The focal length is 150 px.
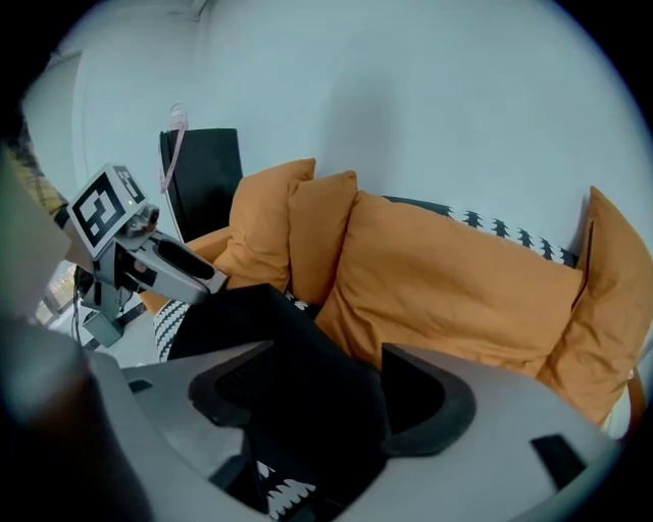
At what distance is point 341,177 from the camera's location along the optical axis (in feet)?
1.047

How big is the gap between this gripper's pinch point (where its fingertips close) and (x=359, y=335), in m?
0.169

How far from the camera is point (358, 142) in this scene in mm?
345

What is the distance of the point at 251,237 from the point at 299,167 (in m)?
0.259

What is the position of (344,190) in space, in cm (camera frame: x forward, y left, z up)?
(31.8, -3.9, 16.3)

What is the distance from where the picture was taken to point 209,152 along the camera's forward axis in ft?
1.697

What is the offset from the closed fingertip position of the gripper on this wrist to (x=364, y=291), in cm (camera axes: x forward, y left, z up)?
(16.3, -7.5, 0.5)

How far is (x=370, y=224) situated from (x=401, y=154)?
217mm

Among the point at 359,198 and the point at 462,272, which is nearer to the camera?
the point at 462,272

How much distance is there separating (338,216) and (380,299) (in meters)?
0.195

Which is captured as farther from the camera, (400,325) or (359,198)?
(359,198)

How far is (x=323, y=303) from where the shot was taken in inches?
16.08

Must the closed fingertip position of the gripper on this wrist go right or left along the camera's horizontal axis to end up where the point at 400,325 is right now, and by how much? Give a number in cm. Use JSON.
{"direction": "right", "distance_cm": 12.6}

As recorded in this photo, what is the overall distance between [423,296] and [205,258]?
741 millimetres

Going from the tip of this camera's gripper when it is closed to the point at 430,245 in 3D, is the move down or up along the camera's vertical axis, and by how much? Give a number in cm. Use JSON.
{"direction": "up", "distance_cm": 8.3}

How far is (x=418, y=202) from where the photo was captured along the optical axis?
1.069 feet

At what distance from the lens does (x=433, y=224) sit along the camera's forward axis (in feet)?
0.725

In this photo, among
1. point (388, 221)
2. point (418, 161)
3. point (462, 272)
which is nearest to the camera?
point (462, 272)

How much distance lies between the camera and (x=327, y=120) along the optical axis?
0.356 metres

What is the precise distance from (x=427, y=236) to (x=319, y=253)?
227mm

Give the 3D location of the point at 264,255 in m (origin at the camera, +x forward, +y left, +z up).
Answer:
(0.440, 0.184, 0.027)

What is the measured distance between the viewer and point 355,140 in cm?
34.7

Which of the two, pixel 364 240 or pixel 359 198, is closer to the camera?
pixel 364 240

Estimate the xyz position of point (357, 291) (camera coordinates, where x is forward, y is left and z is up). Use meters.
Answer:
(0.278, -0.057, -0.049)

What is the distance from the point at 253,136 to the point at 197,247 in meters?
0.544

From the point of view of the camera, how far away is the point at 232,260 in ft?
1.541

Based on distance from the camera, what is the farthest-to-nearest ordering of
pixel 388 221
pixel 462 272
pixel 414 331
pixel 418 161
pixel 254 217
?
pixel 254 217 > pixel 418 161 > pixel 388 221 > pixel 414 331 > pixel 462 272
